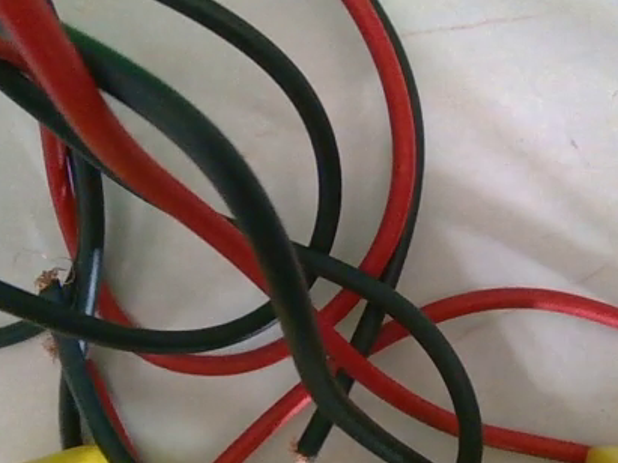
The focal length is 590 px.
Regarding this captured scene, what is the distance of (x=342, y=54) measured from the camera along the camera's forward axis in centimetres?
8.7

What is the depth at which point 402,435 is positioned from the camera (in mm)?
88

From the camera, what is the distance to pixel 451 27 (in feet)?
0.282

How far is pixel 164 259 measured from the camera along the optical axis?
0.090m

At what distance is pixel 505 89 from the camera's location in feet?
0.281

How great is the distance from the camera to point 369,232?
8.6 centimetres

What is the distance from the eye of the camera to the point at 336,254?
0.087 metres

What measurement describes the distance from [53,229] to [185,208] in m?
0.040

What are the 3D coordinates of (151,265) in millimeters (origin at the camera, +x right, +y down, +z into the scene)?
(-24, 5, 91)

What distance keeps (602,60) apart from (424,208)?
0.109ft

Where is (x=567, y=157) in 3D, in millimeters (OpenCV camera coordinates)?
(38, -11, 85)

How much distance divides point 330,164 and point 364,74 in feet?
0.052

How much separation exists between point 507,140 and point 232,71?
0.137ft

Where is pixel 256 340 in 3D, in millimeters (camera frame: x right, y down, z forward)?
(-8, 16, 89)

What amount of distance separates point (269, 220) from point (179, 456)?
0.053 metres

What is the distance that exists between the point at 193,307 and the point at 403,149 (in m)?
0.039

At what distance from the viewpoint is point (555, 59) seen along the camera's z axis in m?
0.085

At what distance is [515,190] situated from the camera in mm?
85
